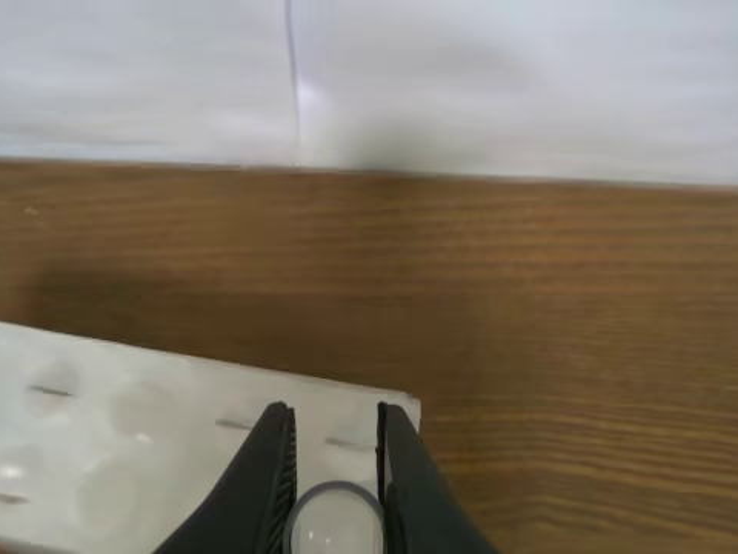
Query: The point at 403,97 is how far from the point at 53,220? Use cm. Just the number.
Result: 19.9
Query: Tell me how far into the scene the point at 468,325 sits, measured from the camera. Use cm. Just the number.
Result: 25.0
Query: At what distance from the camera does the point at 478,26 appear? Use cm. Just the number.
Result: 21.3
Query: Which of the point at 403,97 and the point at 395,180 is at the greater distance from the camera?
Result: point at 395,180
Query: Work out how far the point at 478,26 is from the point at 643,82. Use cm. Just the number.
Result: 8.5
Query: distance from camera to the point at 643,82? Use cm. Just the number.
Result: 23.8
Query: How far is the point at 60,185 from me, looking through this camera? Use cm. Just the number.
Result: 27.6
Query: What's the z-distance of the point at 53,220 from the camera? Use cm. Just the number.
Result: 26.5
